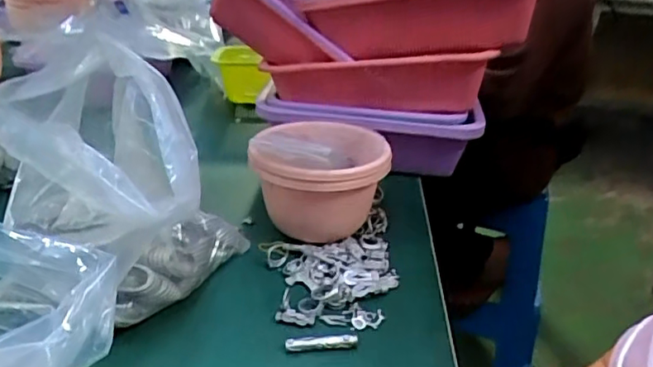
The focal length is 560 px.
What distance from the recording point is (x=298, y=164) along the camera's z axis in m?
0.52

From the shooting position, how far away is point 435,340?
48.0 centimetres

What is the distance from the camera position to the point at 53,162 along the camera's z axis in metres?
0.39

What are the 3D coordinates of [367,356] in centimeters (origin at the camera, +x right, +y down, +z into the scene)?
(3.4, 14.4, 46.2)

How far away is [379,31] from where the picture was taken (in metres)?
0.58

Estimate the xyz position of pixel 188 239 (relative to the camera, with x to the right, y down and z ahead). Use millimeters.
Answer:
(-126, 51, 505)

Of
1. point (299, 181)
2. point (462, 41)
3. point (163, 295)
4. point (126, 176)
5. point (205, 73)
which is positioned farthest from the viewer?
point (205, 73)

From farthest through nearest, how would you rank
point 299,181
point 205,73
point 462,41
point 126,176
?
point 205,73 > point 462,41 > point 299,181 > point 126,176

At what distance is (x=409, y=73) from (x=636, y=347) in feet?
1.28

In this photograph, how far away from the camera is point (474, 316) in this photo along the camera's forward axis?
1.26 m

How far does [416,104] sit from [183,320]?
0.37 meters

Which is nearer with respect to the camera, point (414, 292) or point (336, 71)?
point (414, 292)

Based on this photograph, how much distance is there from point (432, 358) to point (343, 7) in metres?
0.35

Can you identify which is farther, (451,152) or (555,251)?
(555,251)

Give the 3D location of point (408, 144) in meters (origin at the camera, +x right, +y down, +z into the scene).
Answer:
(0.101, -0.048, 0.680)

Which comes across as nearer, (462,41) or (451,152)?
(462,41)

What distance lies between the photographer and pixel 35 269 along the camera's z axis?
361mm

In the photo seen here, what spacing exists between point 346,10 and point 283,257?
26.3 centimetres

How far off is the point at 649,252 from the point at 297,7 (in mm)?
1500

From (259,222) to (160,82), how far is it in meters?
0.23

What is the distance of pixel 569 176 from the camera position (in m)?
1.82

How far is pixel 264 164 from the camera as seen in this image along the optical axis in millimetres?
536

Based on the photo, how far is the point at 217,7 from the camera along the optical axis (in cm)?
67.0
